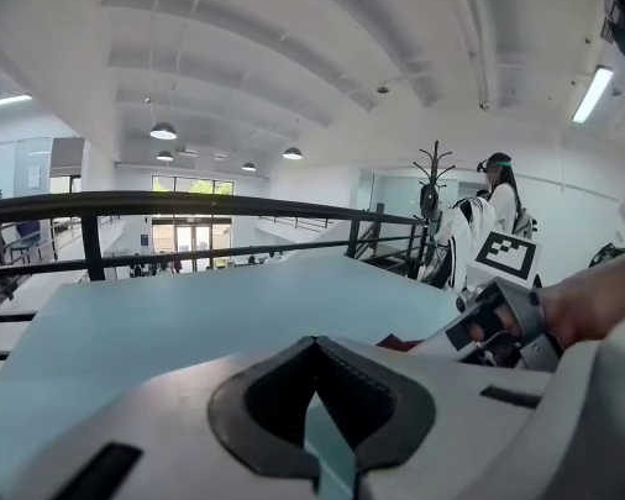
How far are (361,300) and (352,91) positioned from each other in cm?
466.7

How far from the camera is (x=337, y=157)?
482.7 cm

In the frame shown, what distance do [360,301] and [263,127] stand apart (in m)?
5.821

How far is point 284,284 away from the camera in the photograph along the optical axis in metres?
0.594

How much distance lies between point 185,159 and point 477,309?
283.60 inches

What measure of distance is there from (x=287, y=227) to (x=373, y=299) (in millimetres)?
5753

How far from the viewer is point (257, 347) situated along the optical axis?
0.307 m

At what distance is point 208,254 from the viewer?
2.323ft

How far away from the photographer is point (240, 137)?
5271 millimetres

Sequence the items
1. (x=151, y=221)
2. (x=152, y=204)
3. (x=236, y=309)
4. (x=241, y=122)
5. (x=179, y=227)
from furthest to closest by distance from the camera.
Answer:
(x=179, y=227), (x=151, y=221), (x=241, y=122), (x=152, y=204), (x=236, y=309)

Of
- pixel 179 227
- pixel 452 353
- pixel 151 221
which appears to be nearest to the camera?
pixel 452 353

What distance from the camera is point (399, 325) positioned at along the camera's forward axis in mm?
417

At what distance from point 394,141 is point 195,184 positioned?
21.130 ft

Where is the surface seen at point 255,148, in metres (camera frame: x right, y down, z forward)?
(-2.070, -3.652, 6.017)

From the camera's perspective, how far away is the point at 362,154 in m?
4.344

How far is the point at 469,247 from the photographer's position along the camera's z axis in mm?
647

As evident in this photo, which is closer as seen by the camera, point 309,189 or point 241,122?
point 241,122

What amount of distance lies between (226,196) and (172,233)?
6.663 metres

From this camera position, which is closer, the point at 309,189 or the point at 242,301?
the point at 242,301

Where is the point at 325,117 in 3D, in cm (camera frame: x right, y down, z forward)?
(37.4, -373.7, 456.2)

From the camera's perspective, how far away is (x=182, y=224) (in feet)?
19.204

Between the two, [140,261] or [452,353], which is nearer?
[452,353]

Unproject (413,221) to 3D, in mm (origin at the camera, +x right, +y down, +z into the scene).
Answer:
(1172, -326, 1999)
